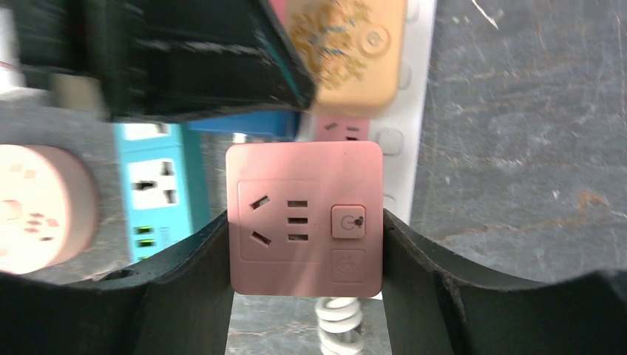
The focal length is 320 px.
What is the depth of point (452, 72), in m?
0.224
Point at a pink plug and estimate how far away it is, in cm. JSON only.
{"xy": [305, 186], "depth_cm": 11.9}
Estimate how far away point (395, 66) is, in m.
0.143
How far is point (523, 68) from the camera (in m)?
0.218
